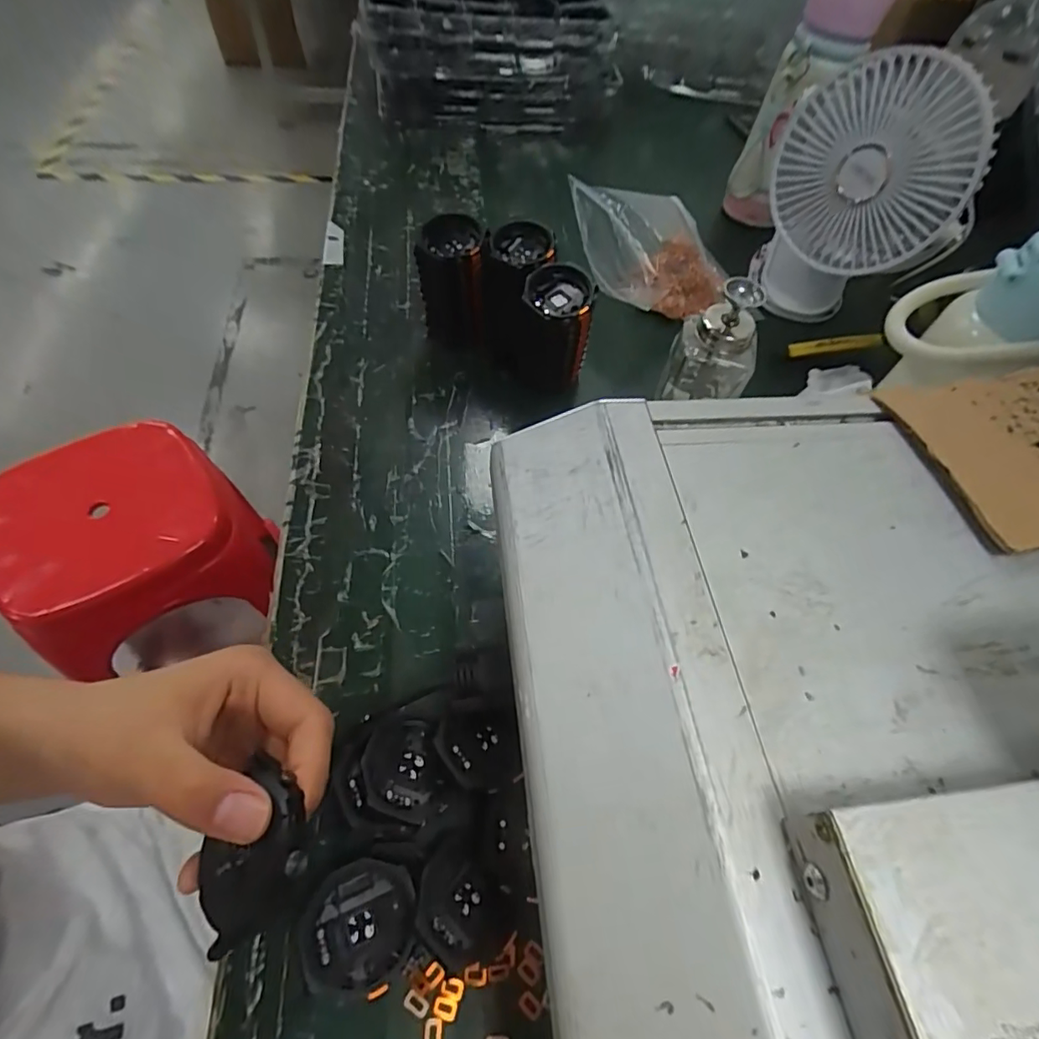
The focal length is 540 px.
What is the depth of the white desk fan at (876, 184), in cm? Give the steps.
Endpoints: (758, 278), (995, 115)
Real span ≈ 24.7 cm
Apparent span = sqrt((995 - 758)^2 + (278 - 115)^2) = 288 px
Distance = focal length * real span / apparent span = 540 * 24.7 / 288 = 46.3 cm
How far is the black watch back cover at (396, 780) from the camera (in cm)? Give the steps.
Endpoints: (399, 716), (399, 830)
Real span ≈ 5.6 cm
Apparent span = 830 - 716 = 114 px
Distance = focal length * real span / apparent span = 540 * 5.6 / 114 = 26.5 cm
